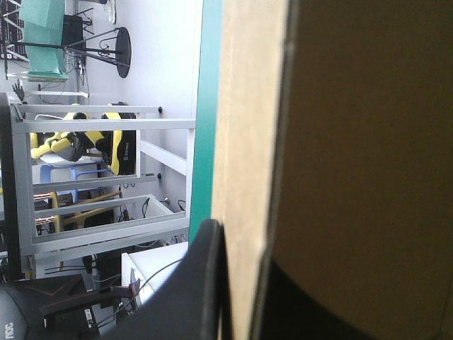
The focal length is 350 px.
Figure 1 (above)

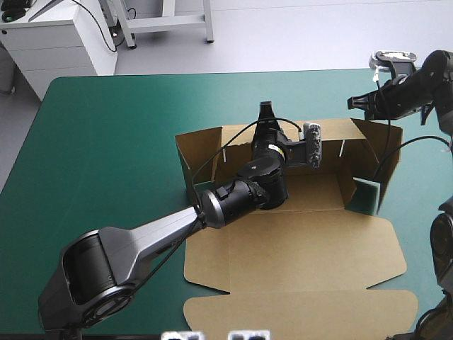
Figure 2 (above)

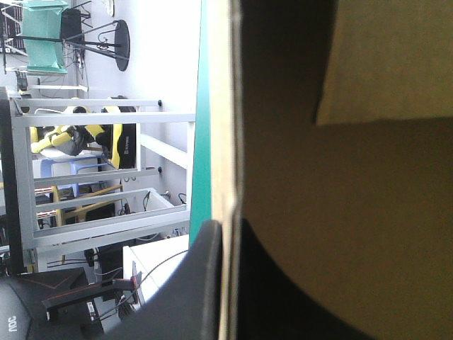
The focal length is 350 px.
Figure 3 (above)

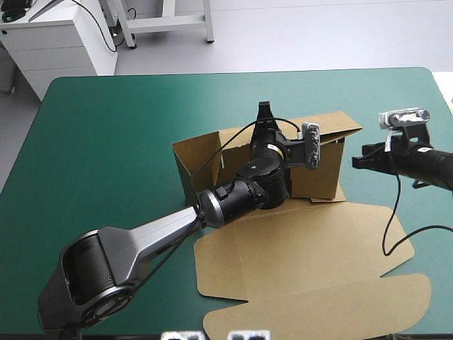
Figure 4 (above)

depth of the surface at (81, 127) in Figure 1 About 1.89 m.
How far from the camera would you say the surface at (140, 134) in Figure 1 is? About 3.49 m.
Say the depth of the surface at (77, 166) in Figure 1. About 4.10 m.
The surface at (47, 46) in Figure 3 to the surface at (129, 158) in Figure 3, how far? They're about 1.34 m apart.
